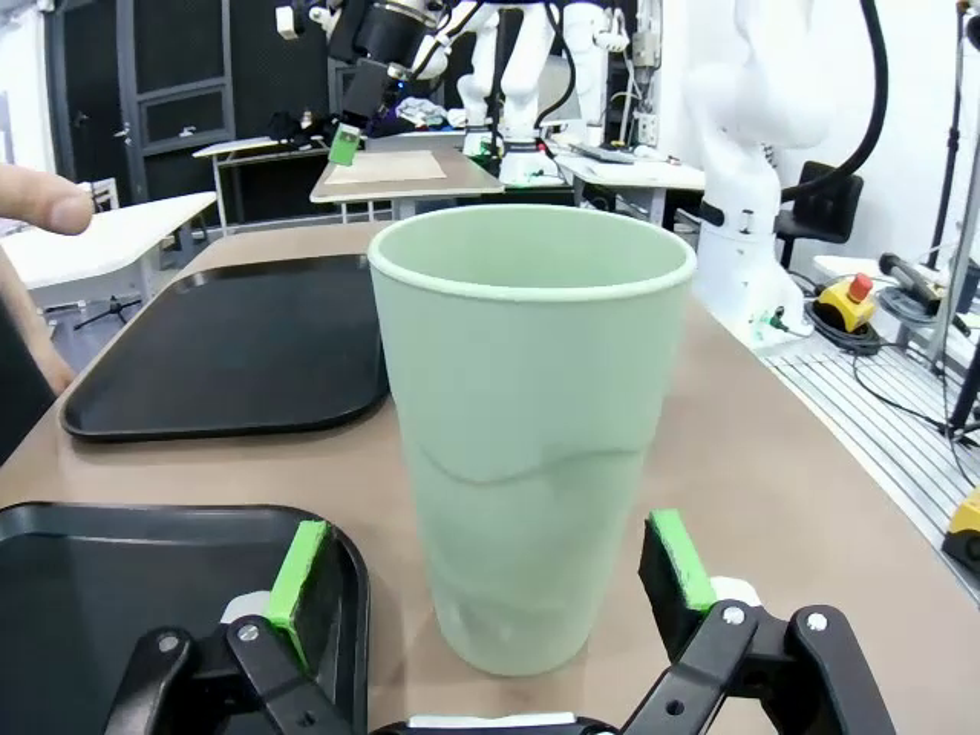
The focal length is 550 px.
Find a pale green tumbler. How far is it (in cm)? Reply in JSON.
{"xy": [532, 320], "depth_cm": 10.9}
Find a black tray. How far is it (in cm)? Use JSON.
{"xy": [94, 574], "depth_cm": 21.2}
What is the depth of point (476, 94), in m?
2.226
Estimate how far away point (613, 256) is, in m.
0.174
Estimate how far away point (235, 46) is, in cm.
352.7
